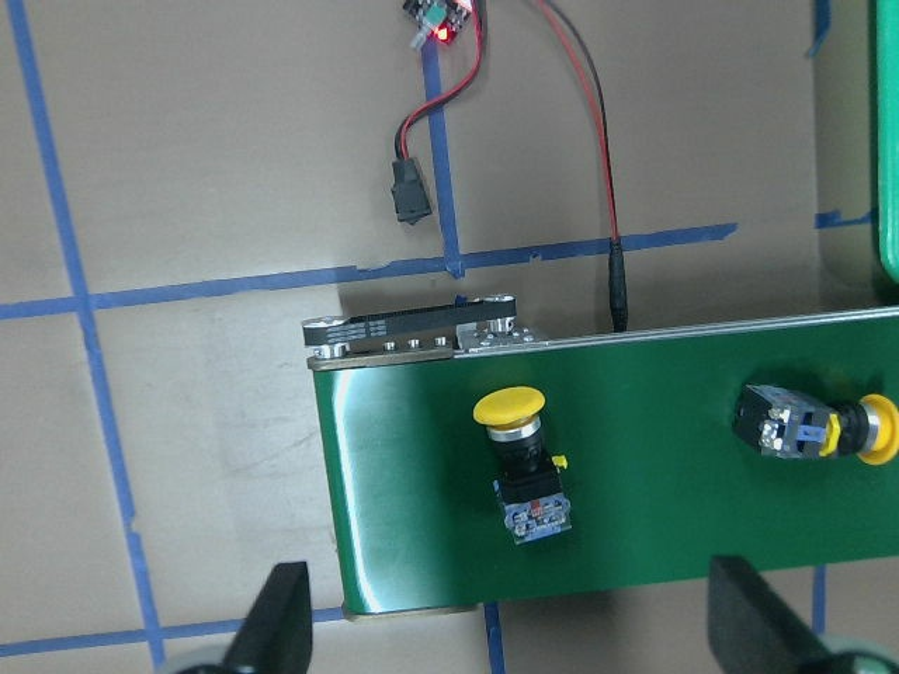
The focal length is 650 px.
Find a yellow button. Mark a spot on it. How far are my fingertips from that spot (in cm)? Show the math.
Where the fingertips would meet: at (503, 573), depth ≈ 16.0 cm
Yellow button: at (507, 406), depth ≈ 35.4 cm
Ahead = object depth - fingertip depth = 35.4 - 16.0 = 19.4 cm
Right of the fingertips ≈ 1.7 cm
Down from the fingertips ≈ -2.1 cm
Distance = √(ahead² + right² + down²) = √(19.4² + 1.7² + (-2.1)²) = 19.6 cm
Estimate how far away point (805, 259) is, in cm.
43.0
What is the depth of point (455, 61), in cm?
39.8
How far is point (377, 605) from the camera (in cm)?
38.5
